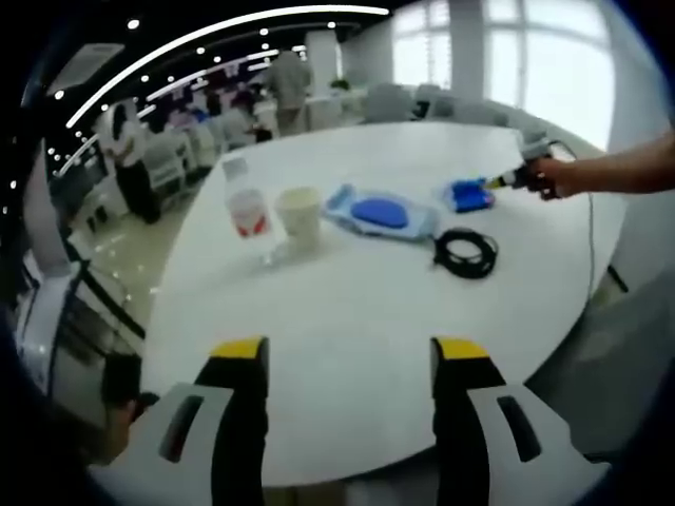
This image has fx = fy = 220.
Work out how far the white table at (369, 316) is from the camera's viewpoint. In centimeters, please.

26.4 cm.

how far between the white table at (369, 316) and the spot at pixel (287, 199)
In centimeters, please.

20.5 cm.

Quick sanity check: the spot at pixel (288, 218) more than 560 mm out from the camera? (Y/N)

N.

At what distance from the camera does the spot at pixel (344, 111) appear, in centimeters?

288.2 cm.

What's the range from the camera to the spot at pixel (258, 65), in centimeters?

221.0 cm.

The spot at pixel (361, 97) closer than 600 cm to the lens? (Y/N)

Y.

